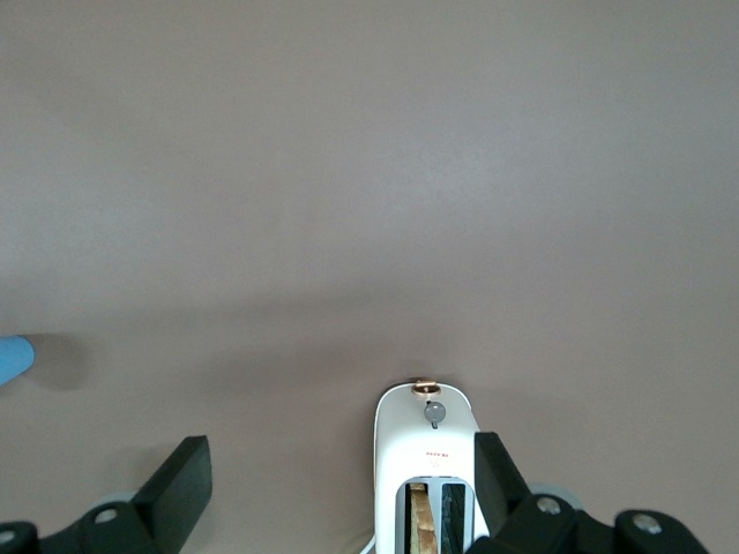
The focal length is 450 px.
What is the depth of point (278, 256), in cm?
63.5
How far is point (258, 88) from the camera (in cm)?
60.5
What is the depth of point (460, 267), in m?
0.625
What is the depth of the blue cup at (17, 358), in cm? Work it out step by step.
True span ≈ 5.9 cm
Edges: (17, 336), (17, 375)
Apparent span = 375 - 336 = 39 px
Distance = focal length · true span / apparent span = 450 · 5.9 / 39 = 68.1 cm
